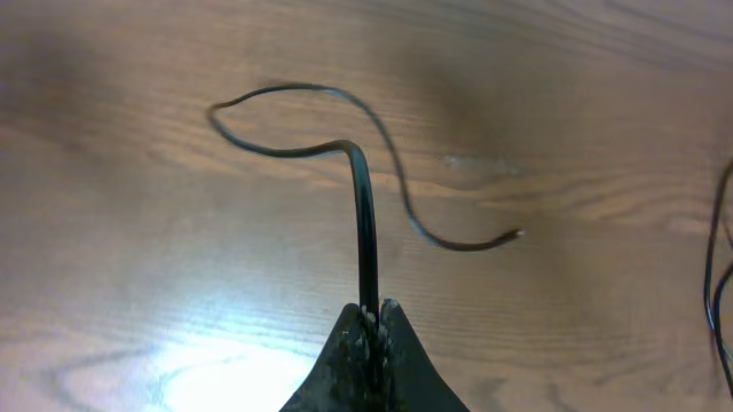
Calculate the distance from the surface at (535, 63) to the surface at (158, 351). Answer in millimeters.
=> 507 millimeters.
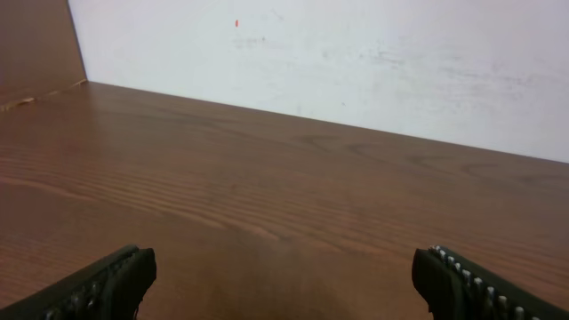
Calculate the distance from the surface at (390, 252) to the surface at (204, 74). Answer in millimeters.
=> 499 millimeters.
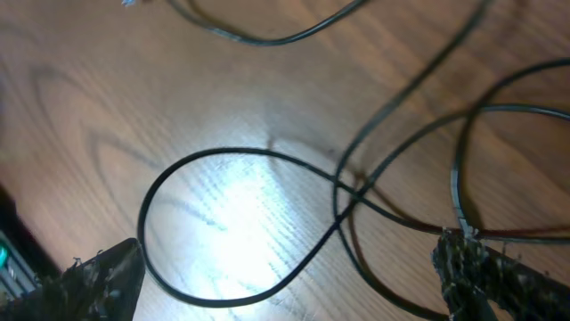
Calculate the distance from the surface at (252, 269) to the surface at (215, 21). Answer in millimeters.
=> 223 millimeters.
